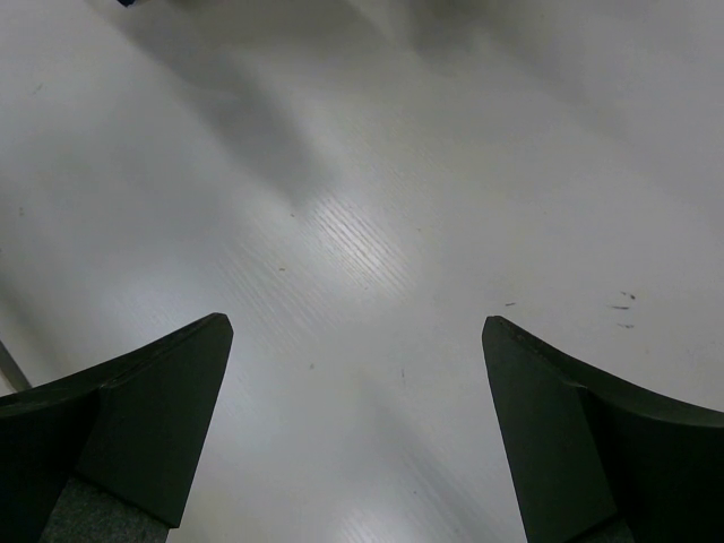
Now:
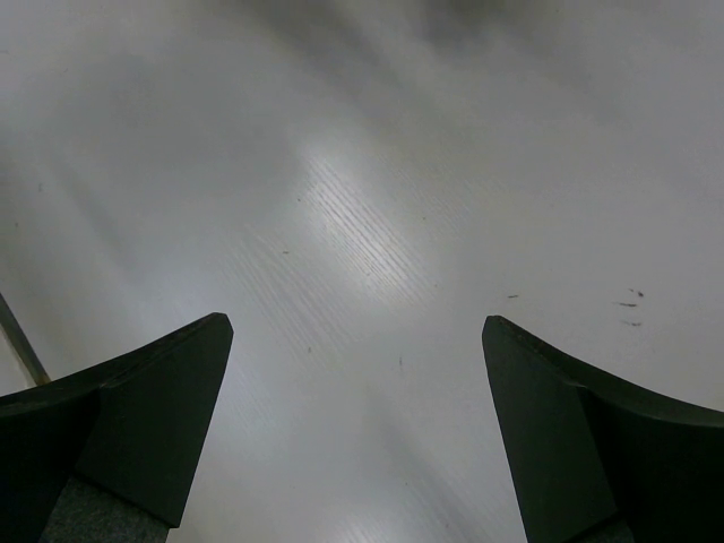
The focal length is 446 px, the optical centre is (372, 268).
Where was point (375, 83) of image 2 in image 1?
[363, 94]
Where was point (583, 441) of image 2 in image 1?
on the gripper
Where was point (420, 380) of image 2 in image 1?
[423, 391]
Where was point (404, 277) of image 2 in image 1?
[402, 290]
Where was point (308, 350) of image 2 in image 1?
[310, 366]
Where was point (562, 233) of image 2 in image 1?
[555, 240]
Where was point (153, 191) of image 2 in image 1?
[142, 211]
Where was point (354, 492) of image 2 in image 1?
[363, 504]
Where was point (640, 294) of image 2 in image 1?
[632, 297]
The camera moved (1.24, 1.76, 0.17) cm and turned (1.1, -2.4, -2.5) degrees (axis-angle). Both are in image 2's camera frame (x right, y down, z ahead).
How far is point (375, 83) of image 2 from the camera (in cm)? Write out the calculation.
In image 1: (363, 94)
Lens distortion: small
Without the rotation = (363, 94) rotated by (-1.1, 2.4, 2.5) degrees = (389, 104)
Disparity in y = 104 - 83 = 21 px
Pixels from centre = 104 - 268 = -164 px
Depth = (focal length * move down - pixels from centre * move ahead) / disparity = (446 * 1.76 - (-164) * 0.17) / 21 = (784.96 - (-27.88)) / 21 = 812.84 / 21 = 38.7 cm
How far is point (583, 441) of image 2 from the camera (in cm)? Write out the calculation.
In image 1: it moves with the camera, so can't triangulate
Estimated depth ≈ 7.8 cm
